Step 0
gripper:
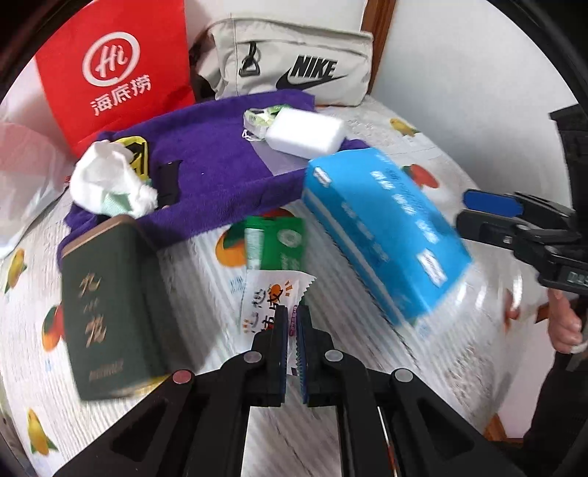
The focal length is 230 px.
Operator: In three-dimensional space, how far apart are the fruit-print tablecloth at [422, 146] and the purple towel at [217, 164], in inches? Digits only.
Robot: 14.4
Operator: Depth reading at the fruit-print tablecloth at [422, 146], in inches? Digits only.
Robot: 13.4
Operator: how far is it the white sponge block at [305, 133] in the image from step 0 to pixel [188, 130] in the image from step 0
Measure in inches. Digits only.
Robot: 7.3
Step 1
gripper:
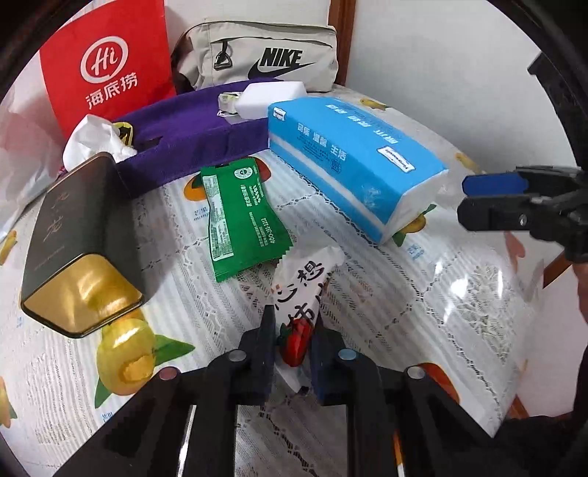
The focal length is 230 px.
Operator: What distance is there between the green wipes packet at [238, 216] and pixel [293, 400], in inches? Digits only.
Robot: 5.1
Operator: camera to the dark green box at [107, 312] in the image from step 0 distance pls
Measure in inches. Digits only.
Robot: 3.8
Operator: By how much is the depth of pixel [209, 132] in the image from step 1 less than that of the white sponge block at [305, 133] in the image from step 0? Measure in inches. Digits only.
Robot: 1.5
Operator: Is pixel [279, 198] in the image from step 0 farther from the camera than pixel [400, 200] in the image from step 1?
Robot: Yep
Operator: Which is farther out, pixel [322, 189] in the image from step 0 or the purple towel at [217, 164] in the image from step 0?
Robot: purple towel at [217, 164] in the image from step 0
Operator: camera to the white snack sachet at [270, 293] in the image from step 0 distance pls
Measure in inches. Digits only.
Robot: 6.0
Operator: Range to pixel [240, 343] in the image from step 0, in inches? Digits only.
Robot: 6.3
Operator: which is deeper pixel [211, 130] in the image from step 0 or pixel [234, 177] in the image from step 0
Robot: pixel [211, 130] in the image from step 0
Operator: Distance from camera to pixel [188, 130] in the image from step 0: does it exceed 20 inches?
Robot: Nope
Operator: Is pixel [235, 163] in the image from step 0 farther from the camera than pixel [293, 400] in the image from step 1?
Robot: Yep
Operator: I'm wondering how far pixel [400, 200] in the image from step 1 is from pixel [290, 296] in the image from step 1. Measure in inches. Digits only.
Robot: 3.4
